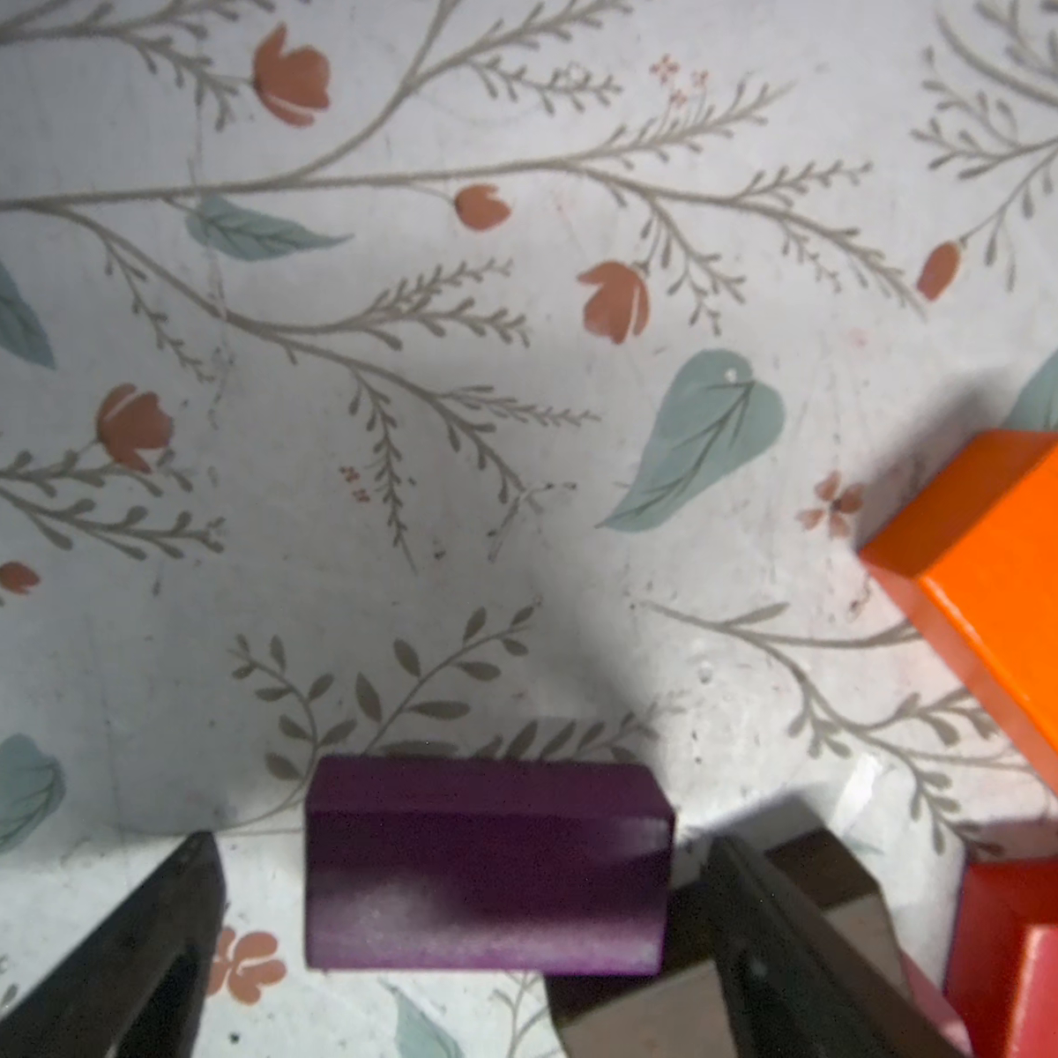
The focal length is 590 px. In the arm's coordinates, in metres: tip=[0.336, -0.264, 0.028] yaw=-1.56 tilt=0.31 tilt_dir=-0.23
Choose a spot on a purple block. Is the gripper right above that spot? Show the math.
Purple block: at (483, 868)
Going straight down, the gripper lands at: (468, 865)
Offset right in the image ~ 0.002 m
Offset up in the image ~ 0.000 m
Image right, in the arm's axes = (cos(yaw), sin(yaw)) = (cos(-1.56), sin(-1.56)) = (0.011, -1.000)
Image up, in the arm's axes = (-sin(yaw), cos(yaw)) = (1.000, 0.011)
Move = offset right * image right + offset up * image up = 0.002 * (0.011, -1.000) + 0.000 * (1.000, 0.011) = (0.000, -0.002) m
Target = tip + move = (0.336, -0.264) + (0.000, -0.002) = (0.336, -0.266) m
Distance to move = sqrt(0.000**2 + (-0.002)**2) = 0.002 m
Lined up (within 0.02 m)? 0.002 < 0.02, so yes
